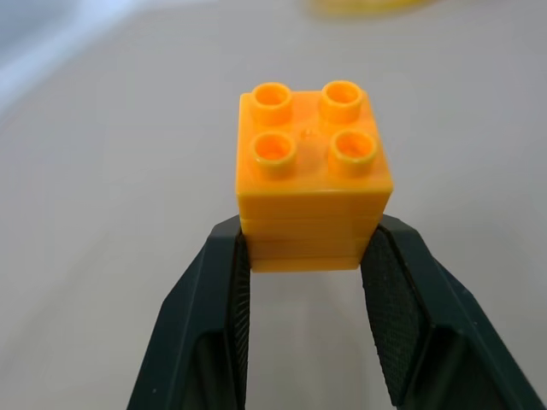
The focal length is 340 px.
<question>Depth estimate for the spot at (213, 258), please.</question>
<answer>7.2 centimeters</answer>
<question>what is distance of the orange cube to the camera</question>
<answer>7.1 centimeters</answer>
<question>What depth would a depth sensor at the camera report for the spot at (158, 318)?</question>
<answer>6.3 centimeters</answer>
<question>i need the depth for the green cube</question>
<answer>Not in frame</answer>
